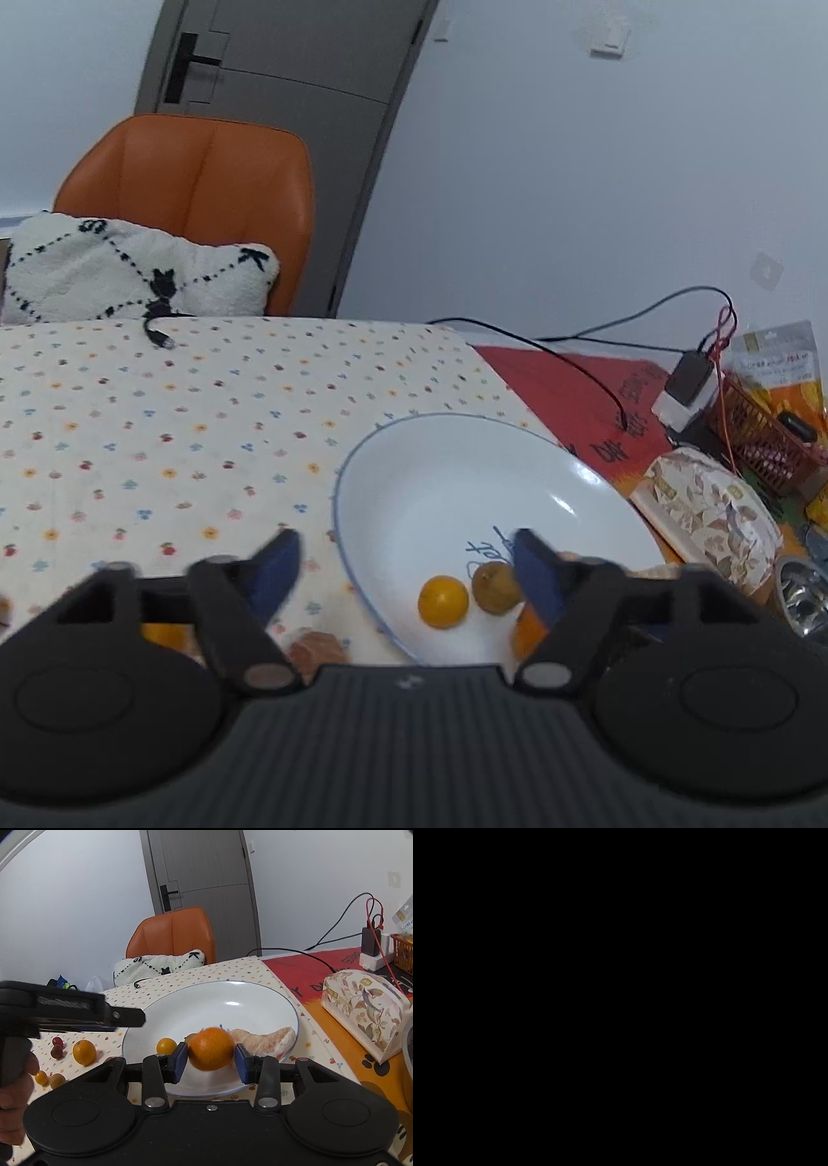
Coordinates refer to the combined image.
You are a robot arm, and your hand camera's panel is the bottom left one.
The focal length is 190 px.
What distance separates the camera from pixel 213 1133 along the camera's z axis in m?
0.044

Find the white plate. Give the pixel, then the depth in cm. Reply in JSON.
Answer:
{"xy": [261, 1000], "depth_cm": 26.6}

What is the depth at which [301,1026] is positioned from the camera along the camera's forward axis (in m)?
0.232

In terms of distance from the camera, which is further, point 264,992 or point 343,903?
point 343,903

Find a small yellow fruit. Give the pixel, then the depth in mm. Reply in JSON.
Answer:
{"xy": [166, 1046], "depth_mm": 185}

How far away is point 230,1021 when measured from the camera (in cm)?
27.0

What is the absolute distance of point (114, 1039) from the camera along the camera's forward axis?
28.9cm

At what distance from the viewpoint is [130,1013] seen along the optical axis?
13.5 centimetres

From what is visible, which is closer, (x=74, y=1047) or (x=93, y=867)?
(x=74, y=1047)

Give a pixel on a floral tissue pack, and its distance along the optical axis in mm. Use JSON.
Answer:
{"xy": [367, 1011], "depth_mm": 170}

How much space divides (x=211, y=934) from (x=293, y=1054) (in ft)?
2.263

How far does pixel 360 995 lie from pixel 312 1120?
208mm

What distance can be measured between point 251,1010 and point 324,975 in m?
0.218

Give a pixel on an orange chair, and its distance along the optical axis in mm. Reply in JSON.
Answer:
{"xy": [173, 933], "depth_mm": 921}

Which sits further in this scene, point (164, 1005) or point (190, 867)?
point (190, 867)

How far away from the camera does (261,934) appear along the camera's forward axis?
5.562ft

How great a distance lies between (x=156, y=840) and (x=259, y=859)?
897 mm

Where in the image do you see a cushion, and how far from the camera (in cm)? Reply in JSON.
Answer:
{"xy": [160, 965], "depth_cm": 84.0}

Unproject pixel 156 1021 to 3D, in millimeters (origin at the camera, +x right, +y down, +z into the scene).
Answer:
(-81, 31, 272)

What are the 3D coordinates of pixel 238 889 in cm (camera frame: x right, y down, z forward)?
(23.5, -99.2, 151.6)

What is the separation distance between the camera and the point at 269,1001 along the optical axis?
0.254 m

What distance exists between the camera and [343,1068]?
0.159 m
